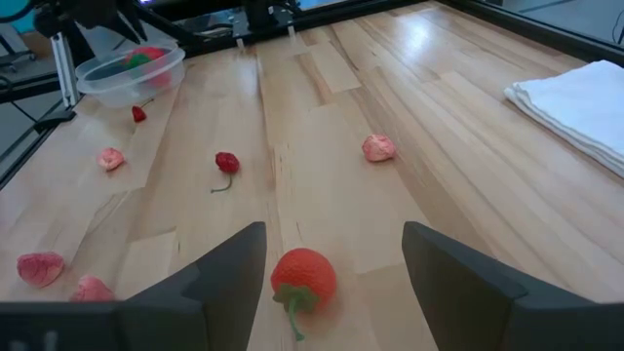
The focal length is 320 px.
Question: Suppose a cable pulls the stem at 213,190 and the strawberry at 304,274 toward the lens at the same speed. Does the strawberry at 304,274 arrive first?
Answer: yes

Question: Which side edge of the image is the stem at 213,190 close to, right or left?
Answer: left

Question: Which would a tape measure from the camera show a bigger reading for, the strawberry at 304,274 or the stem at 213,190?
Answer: the stem

